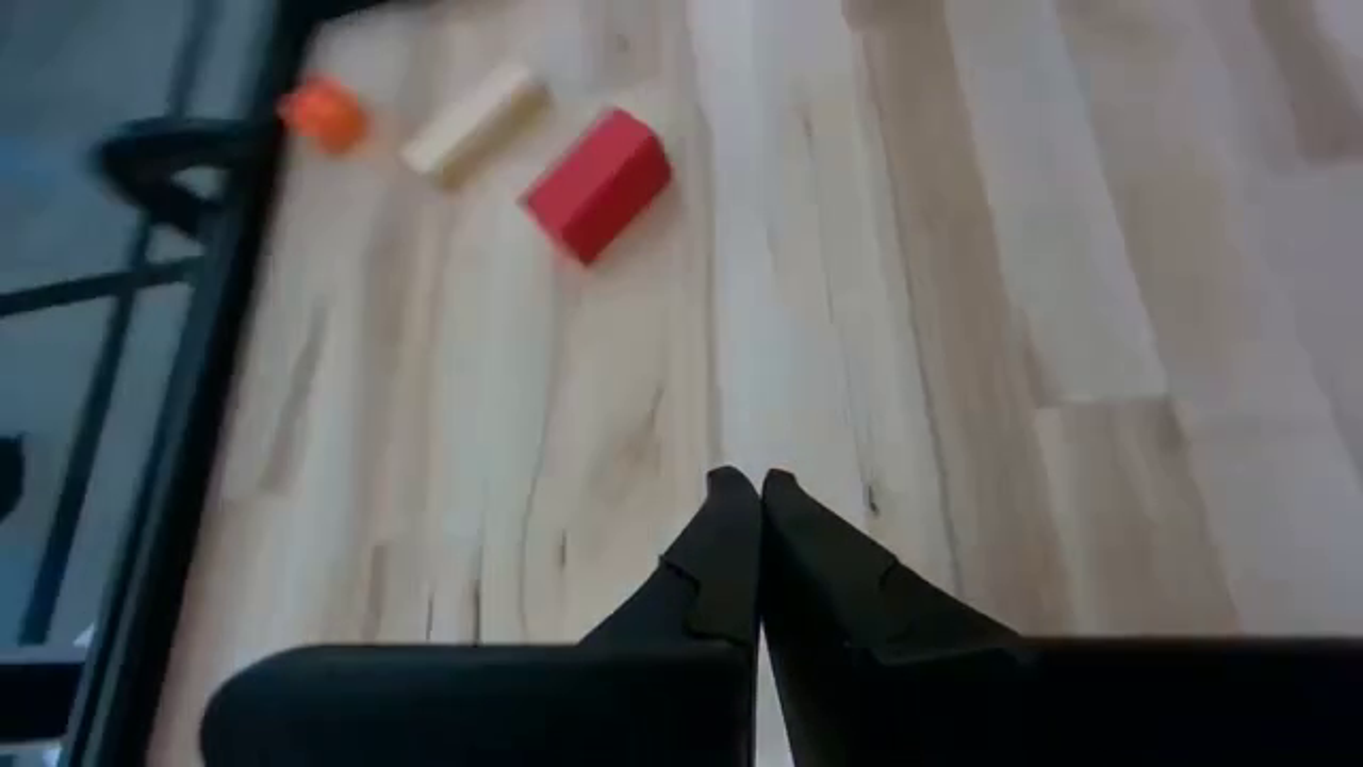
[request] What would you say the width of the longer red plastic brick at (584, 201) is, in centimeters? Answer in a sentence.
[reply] A gripper closing on the longer red plastic brick at (584, 201) needs an opening of about 4.0 centimeters.
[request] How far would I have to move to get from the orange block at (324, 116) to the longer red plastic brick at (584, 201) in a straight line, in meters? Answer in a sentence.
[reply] distance from the orange block at (324, 116) to the longer red plastic brick at (584, 201) is roughly 0.186 meters
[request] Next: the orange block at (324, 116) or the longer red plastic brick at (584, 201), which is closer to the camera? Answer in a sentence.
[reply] Of the orange block at (324, 116) and the longer red plastic brick at (584, 201), the camera is closer to the longer red plastic brick.
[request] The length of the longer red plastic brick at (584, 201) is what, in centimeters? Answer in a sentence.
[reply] The actual length of the longer red plastic brick at (584, 201) is close to 6.1 centimeters.
